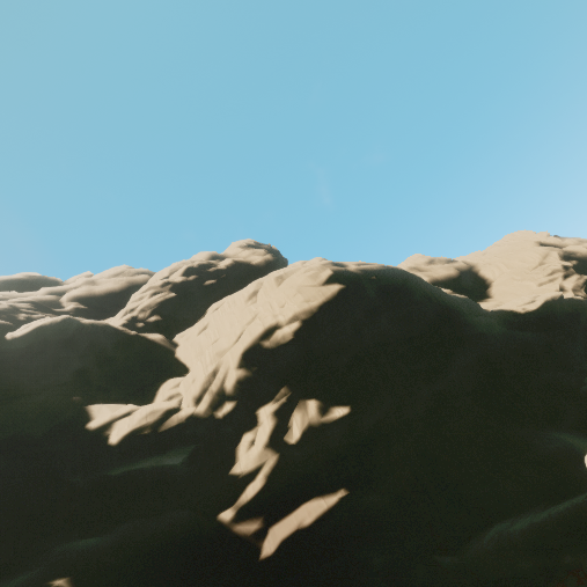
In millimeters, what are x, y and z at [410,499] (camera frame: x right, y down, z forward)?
(9235, 16169, 29570)

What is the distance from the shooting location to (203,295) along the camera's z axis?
59206 mm

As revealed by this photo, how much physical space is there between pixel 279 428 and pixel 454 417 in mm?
16626

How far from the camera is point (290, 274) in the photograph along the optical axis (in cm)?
4590

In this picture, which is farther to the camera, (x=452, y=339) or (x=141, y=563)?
(x=452, y=339)

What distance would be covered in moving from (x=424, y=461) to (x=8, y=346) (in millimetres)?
49619

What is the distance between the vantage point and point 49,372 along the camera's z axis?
4520cm

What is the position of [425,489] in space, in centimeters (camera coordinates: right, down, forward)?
(1057, 1557, 2995)

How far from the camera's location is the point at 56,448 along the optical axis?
112 ft

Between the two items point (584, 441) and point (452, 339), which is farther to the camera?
point (452, 339)

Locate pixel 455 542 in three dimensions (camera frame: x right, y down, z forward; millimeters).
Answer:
(11683, 17850, 27072)

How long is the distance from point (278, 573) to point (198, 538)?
19.0 ft

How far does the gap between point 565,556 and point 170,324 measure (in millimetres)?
48131

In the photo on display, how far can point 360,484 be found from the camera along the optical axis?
2959 centimetres

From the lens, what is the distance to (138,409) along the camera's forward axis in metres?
37.0

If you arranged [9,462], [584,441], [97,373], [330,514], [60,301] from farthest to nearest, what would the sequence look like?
[60,301] → [97,373] → [584,441] → [9,462] → [330,514]

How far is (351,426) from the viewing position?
104 ft

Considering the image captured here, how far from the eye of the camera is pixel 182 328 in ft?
179

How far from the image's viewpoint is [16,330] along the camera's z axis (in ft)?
159

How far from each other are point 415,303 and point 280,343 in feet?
60.5

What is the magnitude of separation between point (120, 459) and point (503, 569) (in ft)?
102

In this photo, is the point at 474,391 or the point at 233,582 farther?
the point at 474,391

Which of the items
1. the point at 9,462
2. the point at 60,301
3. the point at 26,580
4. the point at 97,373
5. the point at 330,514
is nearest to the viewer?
the point at 26,580
